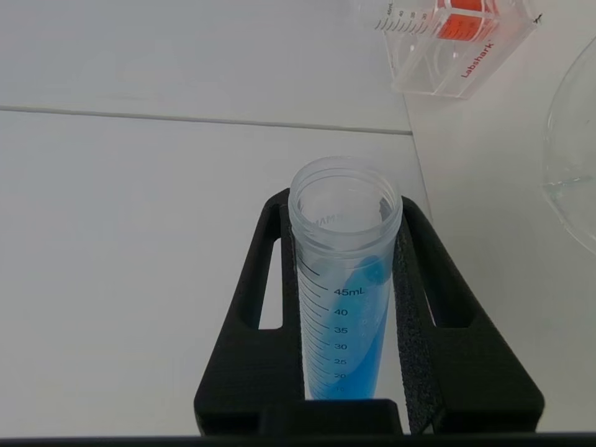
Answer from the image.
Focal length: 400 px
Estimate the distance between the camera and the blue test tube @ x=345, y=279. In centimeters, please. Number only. 11.3
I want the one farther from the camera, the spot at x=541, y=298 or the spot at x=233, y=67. spot at x=233, y=67
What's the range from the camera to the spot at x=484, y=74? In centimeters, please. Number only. 32.3
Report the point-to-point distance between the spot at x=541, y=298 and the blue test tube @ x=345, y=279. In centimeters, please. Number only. 25.0
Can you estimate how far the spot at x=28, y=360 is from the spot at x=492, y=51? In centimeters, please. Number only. 41.7
